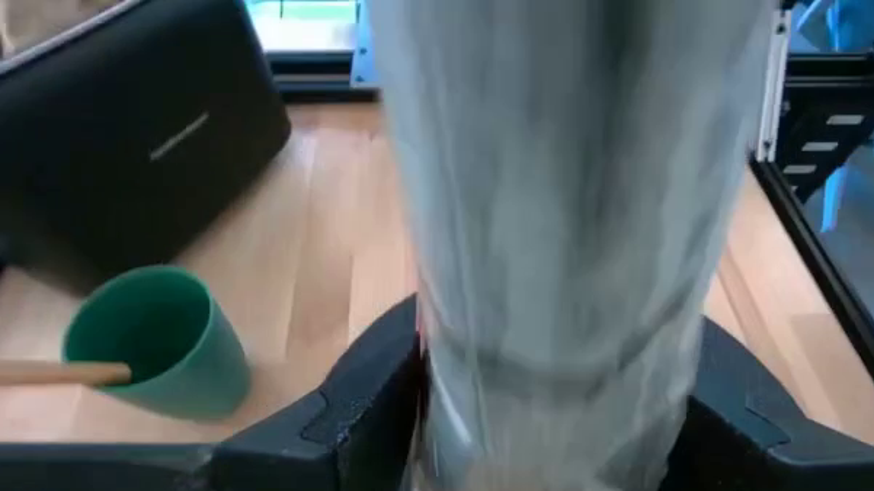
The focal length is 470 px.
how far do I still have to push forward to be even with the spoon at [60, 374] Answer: 9.4cm.
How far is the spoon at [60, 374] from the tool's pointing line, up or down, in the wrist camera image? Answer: Down: 6.9cm.
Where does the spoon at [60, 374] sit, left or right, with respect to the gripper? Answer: Left.
